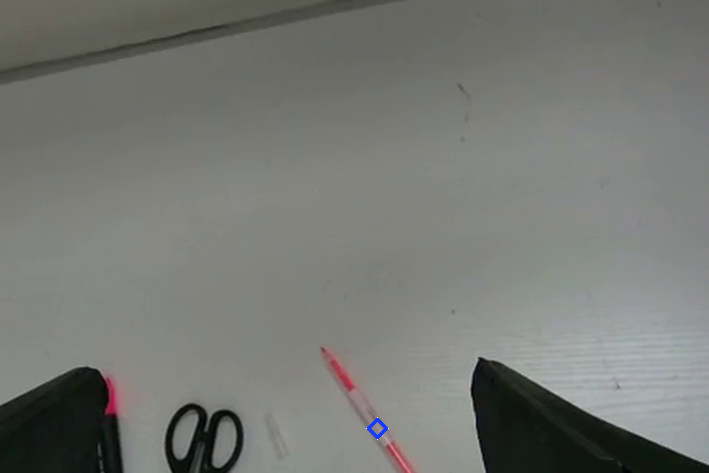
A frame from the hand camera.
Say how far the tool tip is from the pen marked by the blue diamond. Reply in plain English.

My estimate: 33.0 centimetres.

